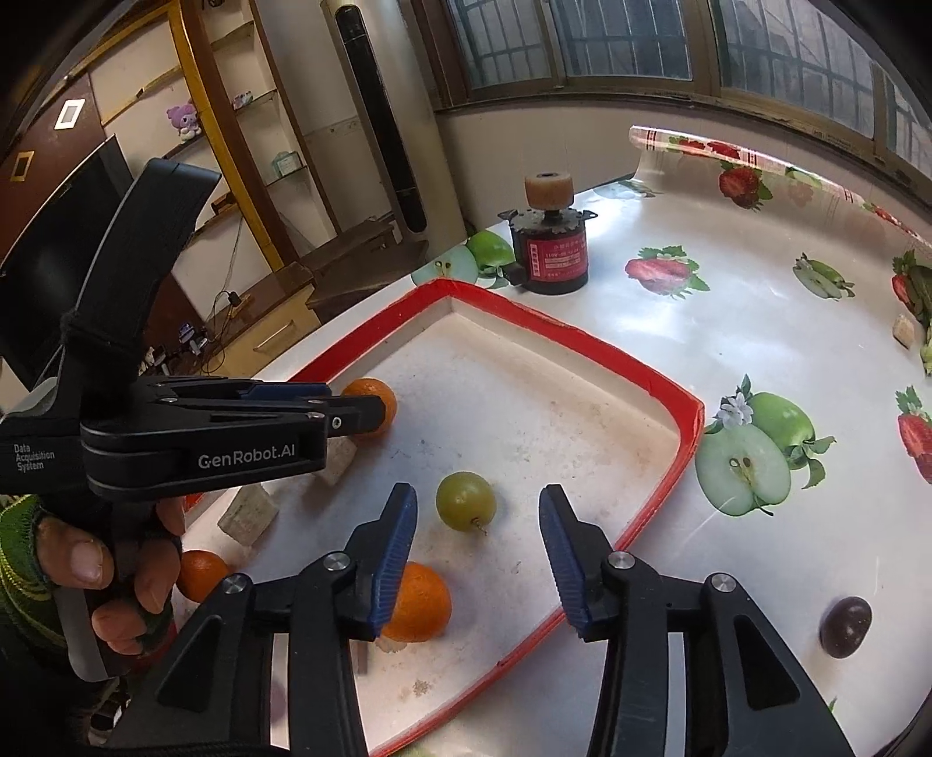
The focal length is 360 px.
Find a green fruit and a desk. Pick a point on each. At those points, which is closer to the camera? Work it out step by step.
Green fruit: pixel (466, 501), depth ≈ 14.6 cm
Desk: pixel (728, 326), depth ≈ 20.4 cm
Compare the depths: 14.6 < 20.4
Closer: green fruit
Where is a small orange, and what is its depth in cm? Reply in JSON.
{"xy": [201, 573], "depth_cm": 13.3}
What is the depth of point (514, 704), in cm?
10.4
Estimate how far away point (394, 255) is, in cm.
107.1
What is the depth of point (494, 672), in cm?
9.4
